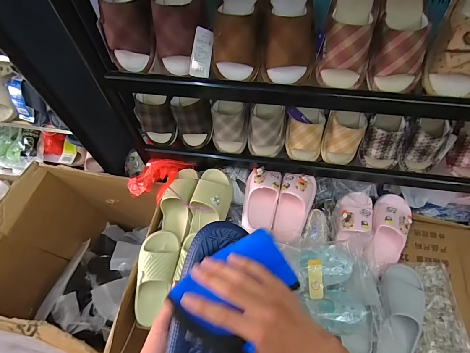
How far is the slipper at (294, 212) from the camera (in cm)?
75.8
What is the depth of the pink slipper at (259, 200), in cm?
75.7
